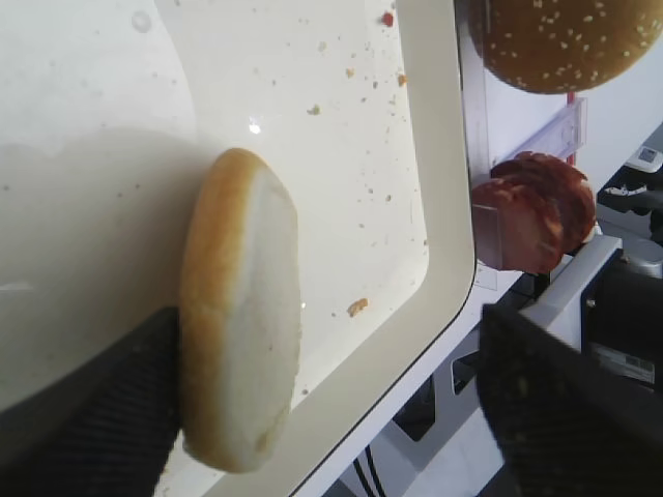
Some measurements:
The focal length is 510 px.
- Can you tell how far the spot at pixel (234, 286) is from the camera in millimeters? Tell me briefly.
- The depth is 113 mm.
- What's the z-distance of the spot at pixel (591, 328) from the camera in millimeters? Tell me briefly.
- It's 431 mm away.
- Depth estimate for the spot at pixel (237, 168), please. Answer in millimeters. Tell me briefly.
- It's about 133 mm away.
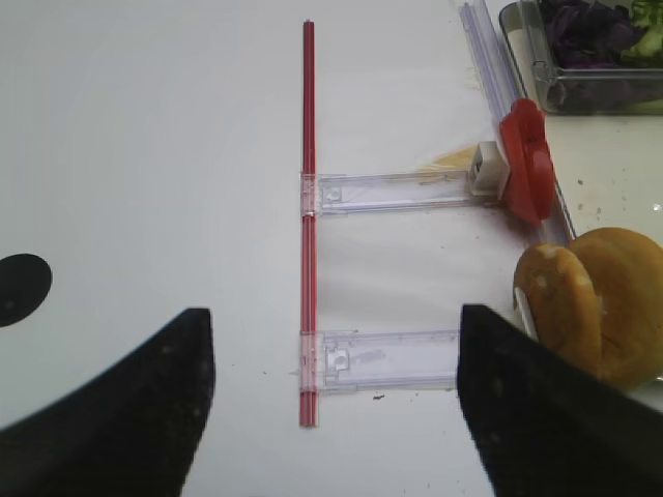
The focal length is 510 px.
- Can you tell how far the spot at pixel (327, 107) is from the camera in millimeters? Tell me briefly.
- The depth is 461 mm.
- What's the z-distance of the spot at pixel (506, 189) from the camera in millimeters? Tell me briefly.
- It's 367 mm away.
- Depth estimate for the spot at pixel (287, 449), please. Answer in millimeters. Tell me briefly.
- It's about 305 mm away.
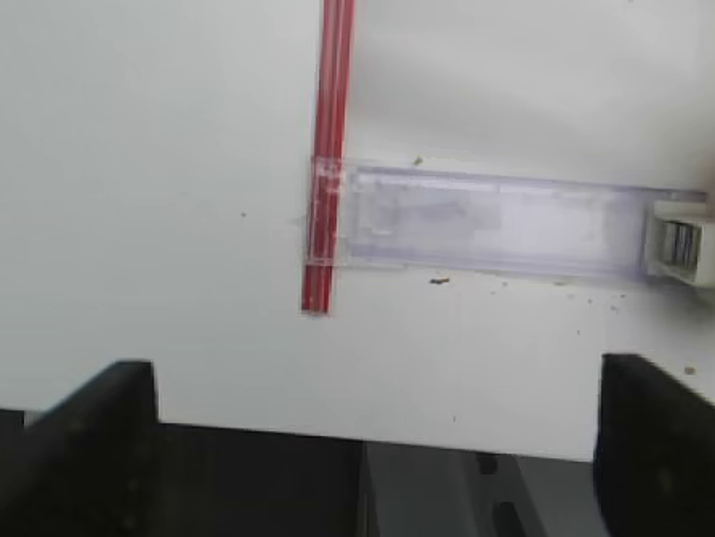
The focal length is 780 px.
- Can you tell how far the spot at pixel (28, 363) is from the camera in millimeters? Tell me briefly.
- The depth is 297 mm.
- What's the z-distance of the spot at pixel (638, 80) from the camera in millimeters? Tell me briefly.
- It's 271 mm away.
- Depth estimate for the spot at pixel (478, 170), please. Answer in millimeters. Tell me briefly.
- It's about 278 mm away.
